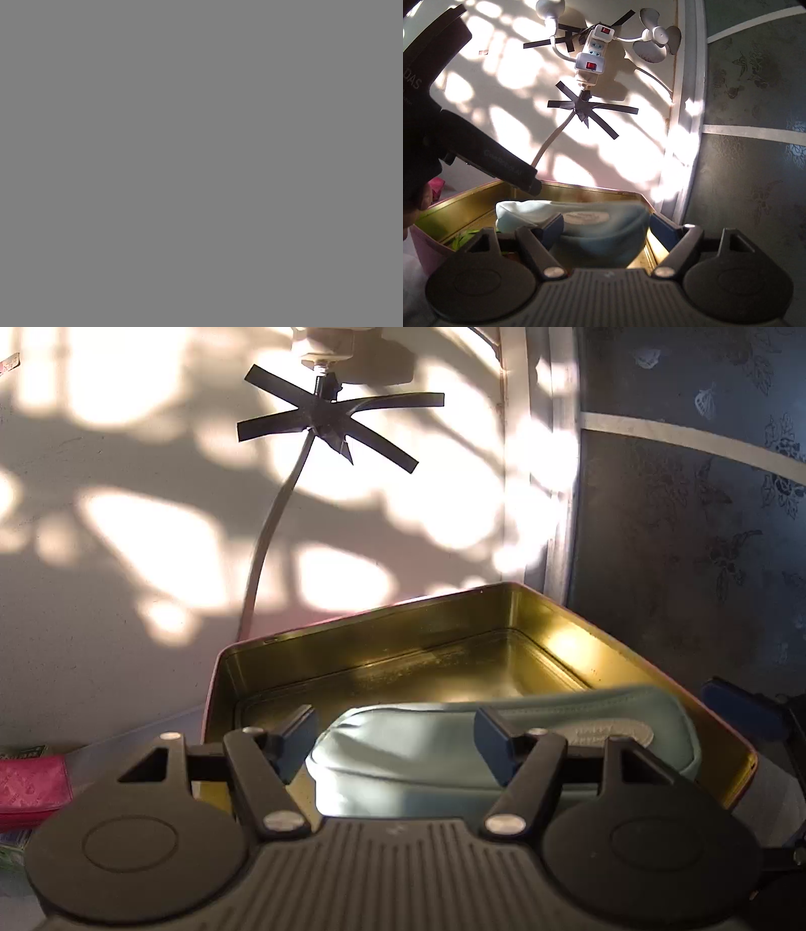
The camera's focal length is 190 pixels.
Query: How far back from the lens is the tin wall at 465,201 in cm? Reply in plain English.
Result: Close to 23 centimetres.
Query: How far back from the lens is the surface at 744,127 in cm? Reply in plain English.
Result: Close to 31 centimetres.
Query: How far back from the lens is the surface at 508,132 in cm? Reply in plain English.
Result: Close to 41 centimetres.
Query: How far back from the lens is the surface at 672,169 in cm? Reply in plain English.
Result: Close to 50 centimetres.
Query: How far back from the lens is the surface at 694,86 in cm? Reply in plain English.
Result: Close to 45 centimetres.
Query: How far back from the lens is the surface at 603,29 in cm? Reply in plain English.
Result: Close to 34 centimetres.
